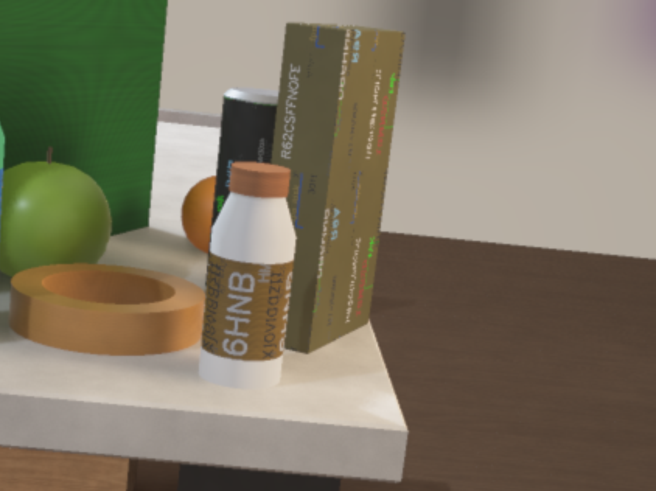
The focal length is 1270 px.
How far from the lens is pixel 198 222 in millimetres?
920

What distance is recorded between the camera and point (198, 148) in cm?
151.8

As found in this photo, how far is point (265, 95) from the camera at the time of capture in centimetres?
79.2

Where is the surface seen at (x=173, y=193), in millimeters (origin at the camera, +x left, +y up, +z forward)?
(145, 49, 1192)

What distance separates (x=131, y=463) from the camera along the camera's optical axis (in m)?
2.24

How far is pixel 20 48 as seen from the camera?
822 mm

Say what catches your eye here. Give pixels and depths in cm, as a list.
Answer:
- box (334, 170): 70.5 cm
- bottle (249, 280): 63.4 cm

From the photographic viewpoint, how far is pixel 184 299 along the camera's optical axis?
0.71m

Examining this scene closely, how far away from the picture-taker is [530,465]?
2806 millimetres

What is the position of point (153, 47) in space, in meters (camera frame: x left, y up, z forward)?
(0.135, 0.153, 0.981)

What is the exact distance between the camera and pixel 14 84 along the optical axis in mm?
822
